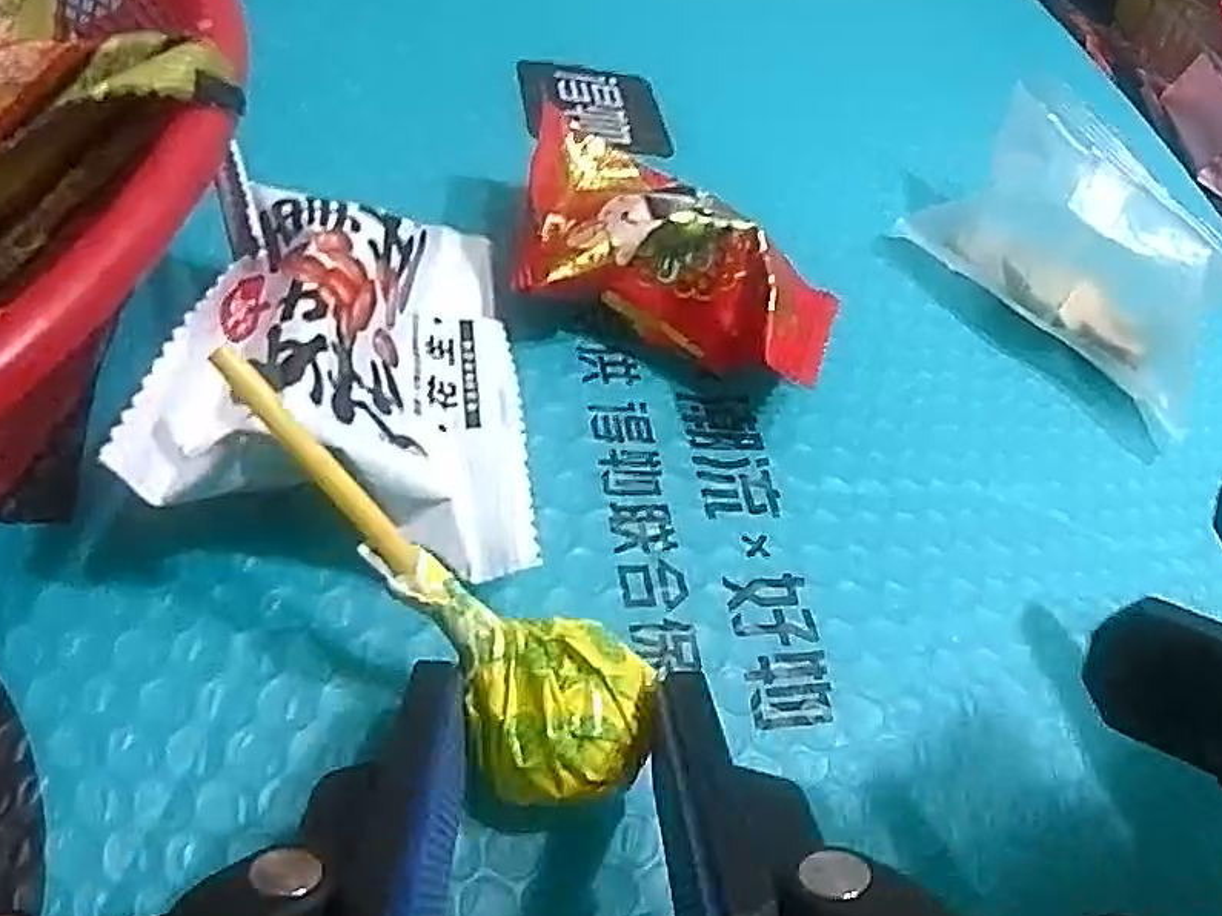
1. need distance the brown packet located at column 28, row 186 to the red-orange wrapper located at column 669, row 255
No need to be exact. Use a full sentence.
From the brown packet located at column 28, row 186 to the red-orange wrapper located at column 669, row 255 it is 112 mm.
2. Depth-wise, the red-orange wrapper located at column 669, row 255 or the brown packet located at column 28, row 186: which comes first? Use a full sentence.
Between the brown packet located at column 28, row 186 and the red-orange wrapper located at column 669, row 255, the nearer to the camera turns out to be the brown packet.
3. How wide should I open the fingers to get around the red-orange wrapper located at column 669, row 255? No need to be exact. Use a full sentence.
The width of the red-orange wrapper located at column 669, row 255 is 30 mm.
